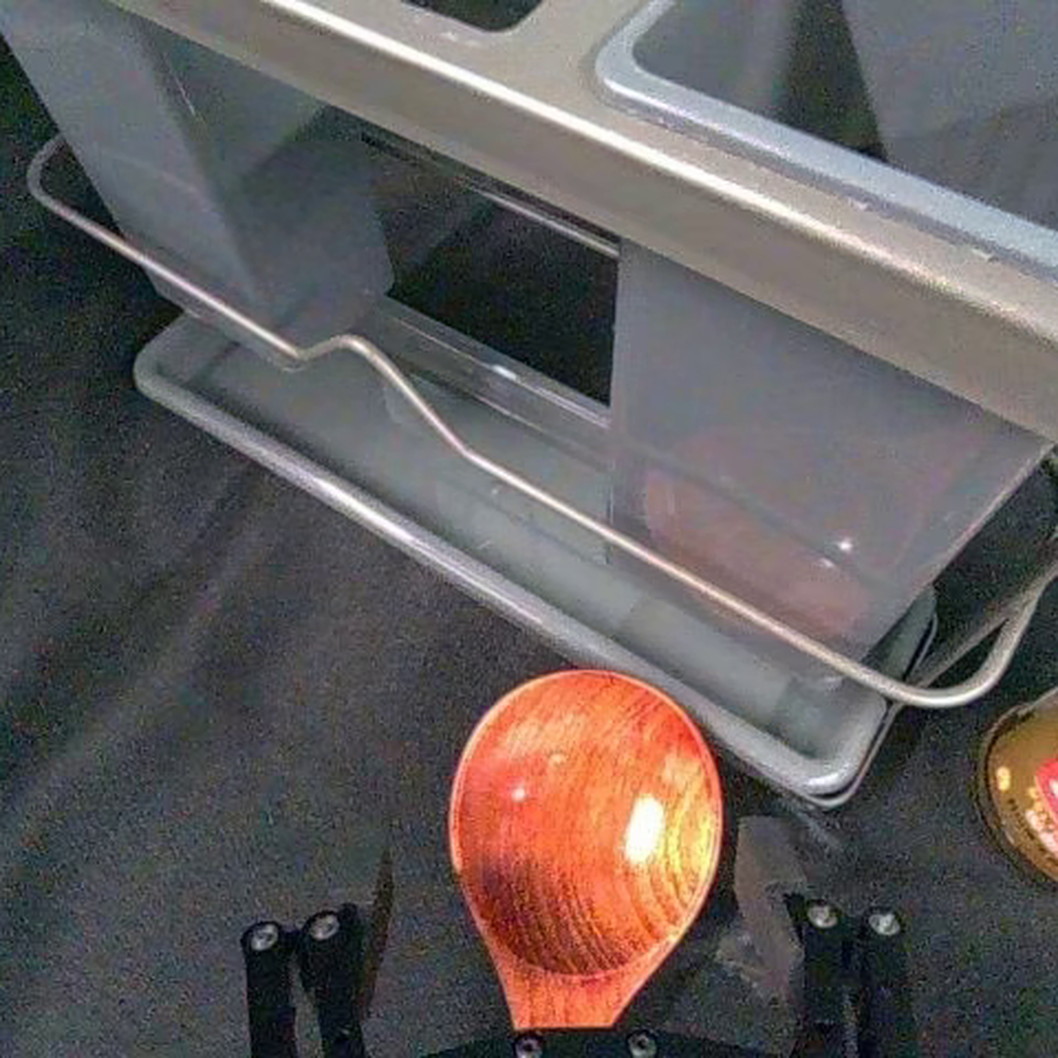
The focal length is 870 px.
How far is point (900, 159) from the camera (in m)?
0.13
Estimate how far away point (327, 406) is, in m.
0.26
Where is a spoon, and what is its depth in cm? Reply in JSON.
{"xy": [587, 794], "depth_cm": 20.1}
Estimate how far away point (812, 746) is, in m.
0.20
